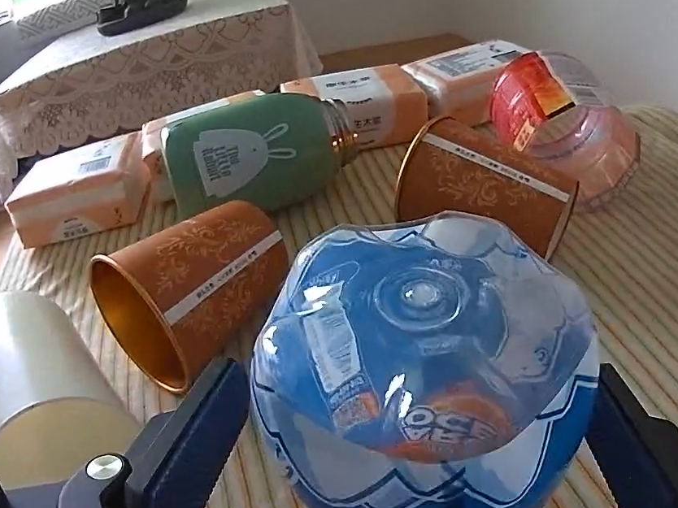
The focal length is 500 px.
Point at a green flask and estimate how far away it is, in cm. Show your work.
Pixel: (269, 151)
Edge pixels: (245, 100), (277, 208)
Span in pixels = √((277 - 245)² + (208 - 100)²) = 113 px
True span ≈ 7.1 cm
Depth = focal length · true span / span in pixels = 500 · 7.1 / 113 = 31.4 cm
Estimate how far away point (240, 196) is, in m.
0.28
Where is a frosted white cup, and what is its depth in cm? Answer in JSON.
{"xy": [38, 404], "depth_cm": 12.0}
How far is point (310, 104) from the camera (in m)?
0.31
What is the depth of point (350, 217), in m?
0.32
